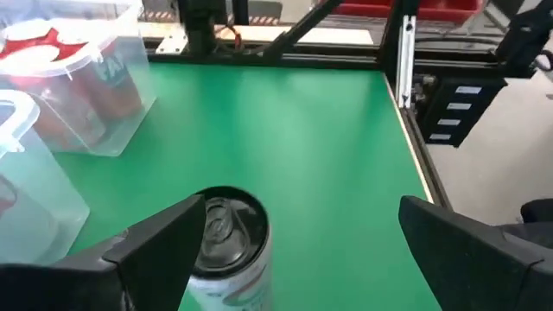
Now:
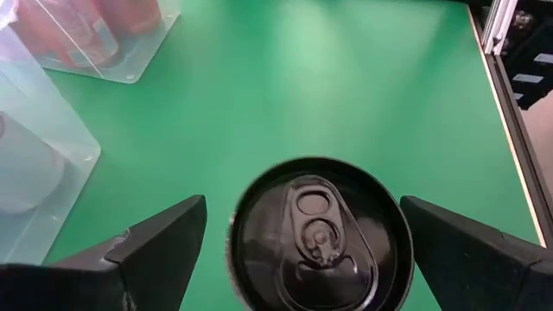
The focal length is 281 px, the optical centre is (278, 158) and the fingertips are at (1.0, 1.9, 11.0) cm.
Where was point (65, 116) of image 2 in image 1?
[63, 185]
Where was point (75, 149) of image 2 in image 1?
[68, 213]
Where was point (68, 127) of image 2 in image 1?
[64, 195]
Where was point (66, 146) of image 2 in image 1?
[60, 211]
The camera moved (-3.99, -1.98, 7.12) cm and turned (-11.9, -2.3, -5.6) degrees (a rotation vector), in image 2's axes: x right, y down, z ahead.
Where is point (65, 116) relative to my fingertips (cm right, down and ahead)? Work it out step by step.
Match in image 1: (63, 185)
Lens distortion: small, but the point shifts too little to triangulate reliably
Depth by eye ≈ 22.0 cm
Right of the camera ≈ -17.0 cm
Down from the camera ≈ -3.3 cm
Offset = (right, down, depth) - fingertips = (-17.0, -3.3, 22.0) - (1.0, 1.9, 11.0) = (-18.0, -5.2, 11.0) cm
Between the fingers? no
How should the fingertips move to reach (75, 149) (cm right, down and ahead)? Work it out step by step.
Match in image 1: (68, 213)
Lens distortion: small
Corrected for the turn = (68, 213) rotated by (11.9, 2.3, 5.6) degrees = (86, 134)
Parallax in y = 134 - 149 = -15 px
Pixels from centre = 134 - 158 = -24 px
Depth = (focal length · move down - pixels from centre · move ahead) / parallax = (281 · (-1.98) - (-24) · 7.12) / (-15) = (-556.38 - (-170.88)) / (-15) = -385.5 / (-15) = 25.7 cm
Right of the camera ≈ -18.9 cm
Down from the camera ≈ -0.8 cm
Offset = (right, down, depth) - fingertips = (-18.9, -0.8, 25.7) - (1.0, 1.9, 11.0) = (-19.9, -2.7, 14.7) cm
Between the fingers? no
